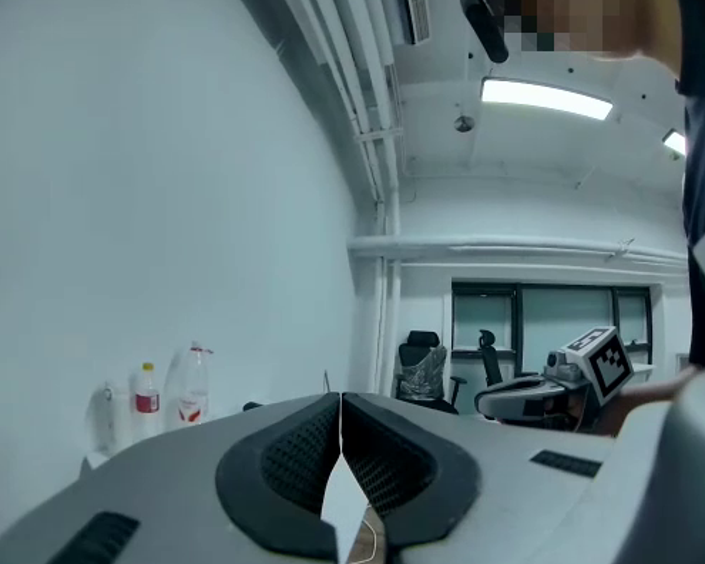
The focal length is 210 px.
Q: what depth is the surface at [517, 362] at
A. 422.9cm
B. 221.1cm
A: B
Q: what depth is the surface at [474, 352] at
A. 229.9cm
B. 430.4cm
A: A
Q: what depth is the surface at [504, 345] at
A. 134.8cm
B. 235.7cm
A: B
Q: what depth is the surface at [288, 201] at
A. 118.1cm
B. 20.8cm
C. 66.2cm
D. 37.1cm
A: A
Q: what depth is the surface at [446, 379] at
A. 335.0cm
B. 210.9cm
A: B
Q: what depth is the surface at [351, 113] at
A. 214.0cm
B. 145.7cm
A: B
